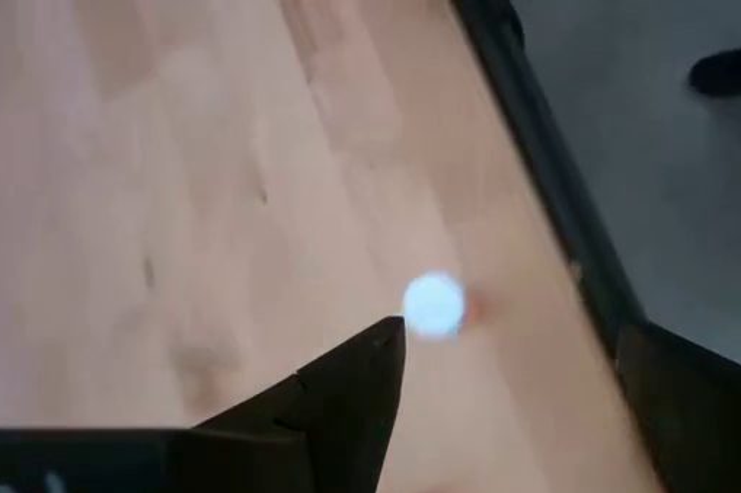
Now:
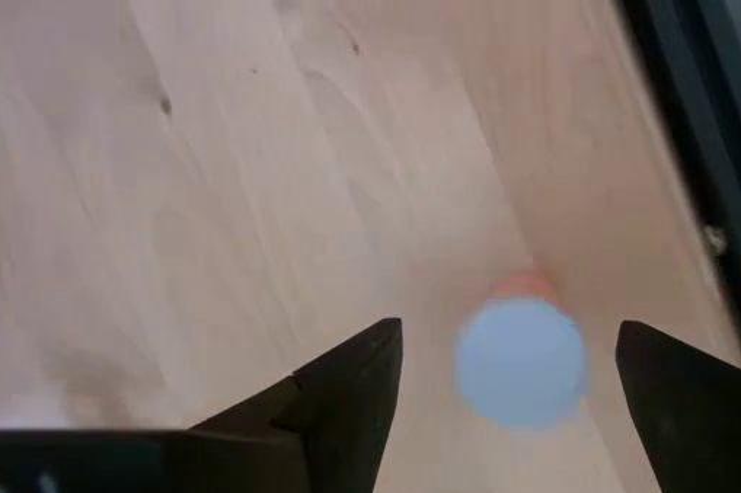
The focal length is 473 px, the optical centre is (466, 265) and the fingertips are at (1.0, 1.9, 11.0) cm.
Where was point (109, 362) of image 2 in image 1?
[208, 352]
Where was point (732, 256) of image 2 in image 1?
[584, 280]
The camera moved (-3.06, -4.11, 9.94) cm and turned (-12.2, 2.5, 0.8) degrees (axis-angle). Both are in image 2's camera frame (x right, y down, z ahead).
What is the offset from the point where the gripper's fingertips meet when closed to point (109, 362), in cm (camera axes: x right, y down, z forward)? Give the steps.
Same point in image 1: (208, 352)
Lens distortion: small
With the camera's turn undone = (208, 352) rotated by (12.2, -2.5, -0.8) degrees = (186, 255)
Parallax in y = 255 - 362 = -107 px
Pixels from centre = 255 - 265 = -10 px
Depth = (focal length × move down - pixels from centre × move ahead) / parallax = (473 × (-4.11) - (-10) × 9.94) / (-107) = (-1944.03 - (-99.4)) / (-107) = -1844.63 / (-107) = 17.2 cm
Right of the camera ≈ -13.2 cm
Down from the camera ≈ 3.6 cm
Offset = (right, down, depth) - fingertips = (-13.2, 3.6, 17.2) - (1.0, 1.9, 11.0) = (-14.2, 1.7, 6.2) cm
Is that point where the fingertips would close? no
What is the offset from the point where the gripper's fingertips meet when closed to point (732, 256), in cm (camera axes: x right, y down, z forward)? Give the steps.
Same point in image 1: (584, 280)
Lens distortion: small
With the camera's turn undone = (584, 280) rotated by (12.2, -2.5, -0.8) degrees = (563, 177)
Parallax in x = 563 - 732 = -169 px
Pixels from centre = 563 - 466 = 97 px
Depth = (focal length × move right - pixels from centre × move ahead) / parallax = (473 × (-3.06) - 97 × 9.94) / (-169) = (-1447.38 - 964.18) / (-169) = -2411.56 / (-169) = 14.3 cm
Right of the camera = (x - centre x) × depth / focal length = (732 - 466) × 14.3 / 473 = 8.0 cm
Down from the camera = (y - centre y) × depth / focal length = (256 - 265) × 14.3 / 473 = -0.3 cm
Offset = (right, down, depth) - fingertips = (8.0, -0.3, 14.3) - (1.0, 1.9, 11.0) = (7.0, -2.2, 3.3) cm
Is that point where the fingertips would close? no
